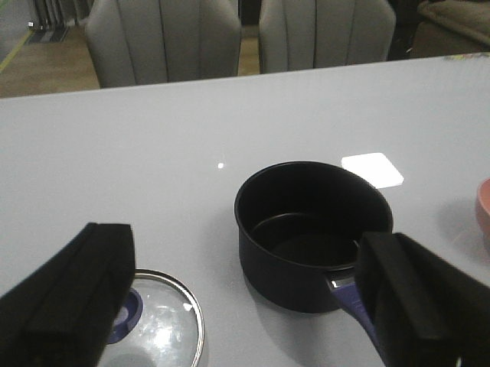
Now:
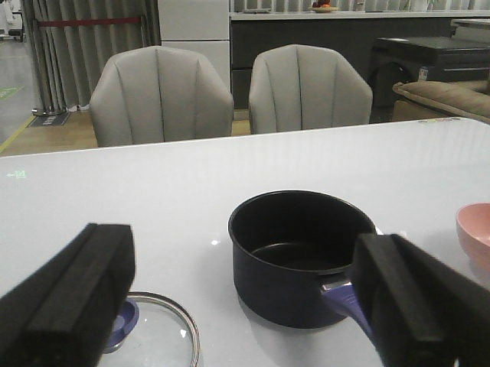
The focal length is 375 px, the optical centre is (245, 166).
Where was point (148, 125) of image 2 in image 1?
[150, 54]
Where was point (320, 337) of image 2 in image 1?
[325, 321]
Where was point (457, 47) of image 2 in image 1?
out of view
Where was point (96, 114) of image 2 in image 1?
[93, 42]
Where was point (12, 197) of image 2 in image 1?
[10, 151]
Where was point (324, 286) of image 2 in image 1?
[333, 282]
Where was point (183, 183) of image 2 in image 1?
[187, 135]
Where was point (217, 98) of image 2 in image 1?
[223, 23]
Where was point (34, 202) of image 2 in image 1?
[33, 157]
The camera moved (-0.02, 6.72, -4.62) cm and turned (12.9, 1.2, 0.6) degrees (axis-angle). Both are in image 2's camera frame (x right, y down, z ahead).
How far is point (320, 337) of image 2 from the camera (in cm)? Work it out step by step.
Same point in image 1: (325, 321)
Lens distortion: small
Without the rotation = (325, 321) rotated by (-12.9, -1.2, -0.6) degrees = (329, 430)
Shift in y = 430 - 337 = 93 px
Pixels from centre = 430 - 166 = 264 px
Depth = (focal length * move down - pixels from centre * move ahead) / shift = (375 * 6.72 - 264 * (-4.62)) / 93 = (2520 - (-1219.68)) / 93 = 3739.68 / 93 = 40.2 cm
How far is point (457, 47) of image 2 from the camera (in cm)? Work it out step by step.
Same point in image 1: out of view, so can't triangulate
Depth by eye: about 193.8 cm
